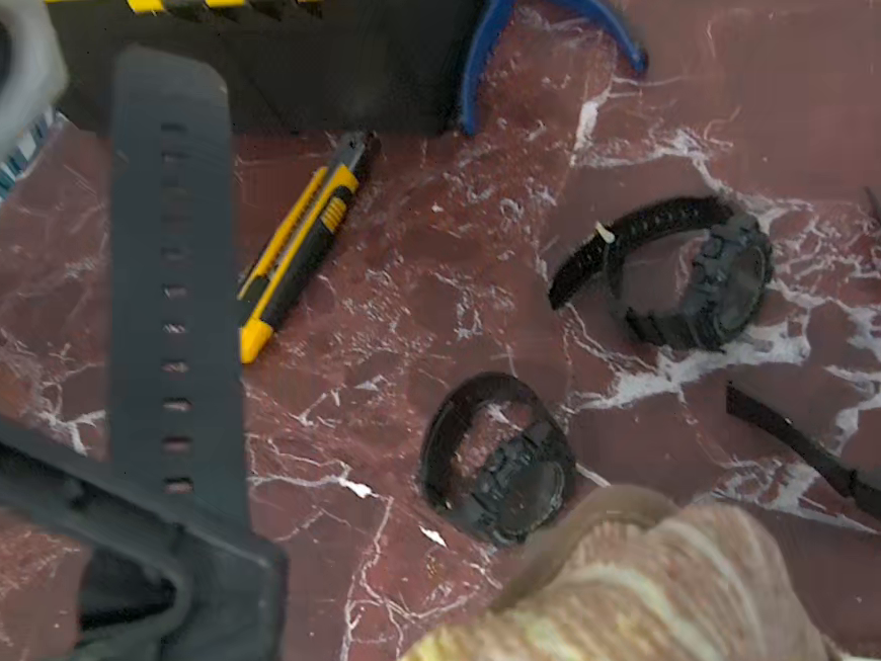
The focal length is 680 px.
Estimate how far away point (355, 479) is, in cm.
37.3
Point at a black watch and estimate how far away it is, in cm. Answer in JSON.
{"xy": [723, 294], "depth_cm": 30.5}
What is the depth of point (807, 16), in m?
0.395
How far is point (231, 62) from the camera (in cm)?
41.6
